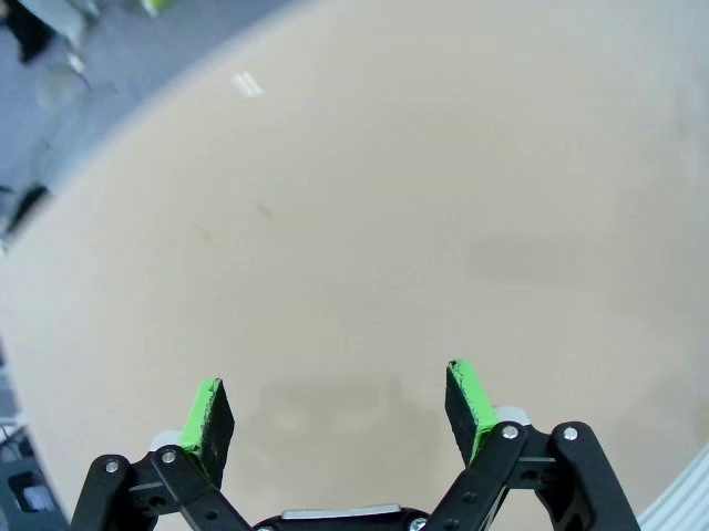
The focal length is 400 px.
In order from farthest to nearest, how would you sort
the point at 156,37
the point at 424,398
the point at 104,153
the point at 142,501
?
the point at 156,37 > the point at 104,153 > the point at 424,398 > the point at 142,501

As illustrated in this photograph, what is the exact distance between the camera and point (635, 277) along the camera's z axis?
29.4 cm

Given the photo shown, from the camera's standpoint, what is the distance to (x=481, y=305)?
1.002 ft

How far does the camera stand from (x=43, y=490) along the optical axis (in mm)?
294

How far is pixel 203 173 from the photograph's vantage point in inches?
14.02

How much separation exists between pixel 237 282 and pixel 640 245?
35.9 cm

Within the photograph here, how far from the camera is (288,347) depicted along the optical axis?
31.4 centimetres

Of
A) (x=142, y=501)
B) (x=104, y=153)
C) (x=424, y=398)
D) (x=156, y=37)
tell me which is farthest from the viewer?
(x=156, y=37)

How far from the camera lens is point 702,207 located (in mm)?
297

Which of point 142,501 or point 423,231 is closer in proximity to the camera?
point 142,501

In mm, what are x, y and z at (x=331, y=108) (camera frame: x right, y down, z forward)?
(-29, -169, 355)

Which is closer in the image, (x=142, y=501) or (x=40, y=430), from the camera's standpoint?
(x=142, y=501)

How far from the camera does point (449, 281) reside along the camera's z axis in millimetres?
313

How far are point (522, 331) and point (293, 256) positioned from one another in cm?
19.7

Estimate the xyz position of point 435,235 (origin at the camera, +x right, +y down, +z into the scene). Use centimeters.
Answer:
(6.0, -4.2, 32.2)

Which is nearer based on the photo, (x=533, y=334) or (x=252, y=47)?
(x=533, y=334)

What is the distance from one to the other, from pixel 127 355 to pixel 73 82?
234.7cm

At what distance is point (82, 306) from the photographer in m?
0.341

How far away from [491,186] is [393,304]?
133 mm

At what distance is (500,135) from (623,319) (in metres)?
0.195

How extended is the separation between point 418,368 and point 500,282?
0.095 m

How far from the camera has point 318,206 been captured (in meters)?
0.337

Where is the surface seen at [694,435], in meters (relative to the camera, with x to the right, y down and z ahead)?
(0.298, 0.134, 0.253)
